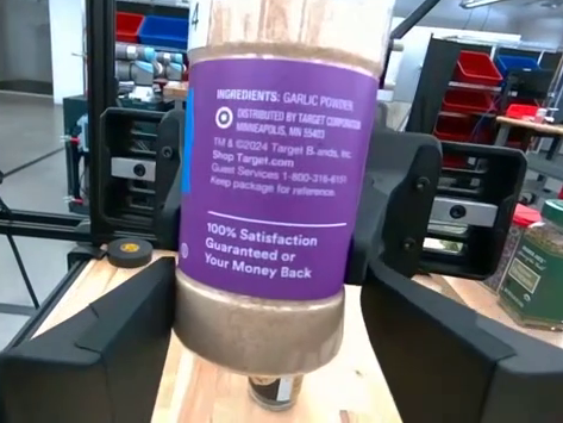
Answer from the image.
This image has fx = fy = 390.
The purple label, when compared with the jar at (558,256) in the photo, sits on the left.
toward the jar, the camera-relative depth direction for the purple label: farther
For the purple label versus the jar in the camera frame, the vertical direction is up.
